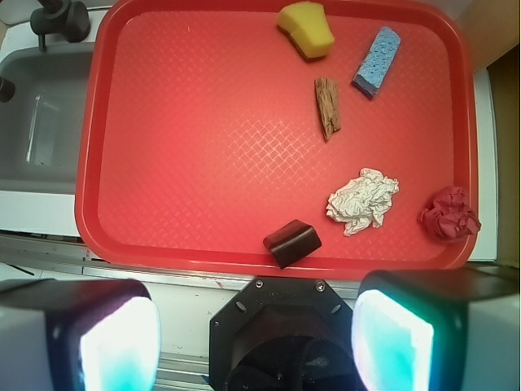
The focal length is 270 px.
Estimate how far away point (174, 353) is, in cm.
28.6
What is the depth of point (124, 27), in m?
0.299
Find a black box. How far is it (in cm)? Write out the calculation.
Position in the image: (291, 243)
Opposite edges: (272, 255), (314, 229)
Size in the image = sqrt((314 - 272)^2 + (255 - 229)^2) = 49 px
Real size ≈ 4.3 cm
Distance from the camera = focal length * real size / size in the image = 270 * 4.3 / 49 = 23.7 cm
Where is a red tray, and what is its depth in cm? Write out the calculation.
Position in the image: (163, 163)
Opposite edges: (82, 140), (475, 140)
Size in the image = 475 - 82 = 393 px
Real size ≈ 41.3 cm
Distance from the camera = focal length * real size / size in the image = 270 * 41.3 / 393 = 28.4 cm
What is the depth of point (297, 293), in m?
0.262
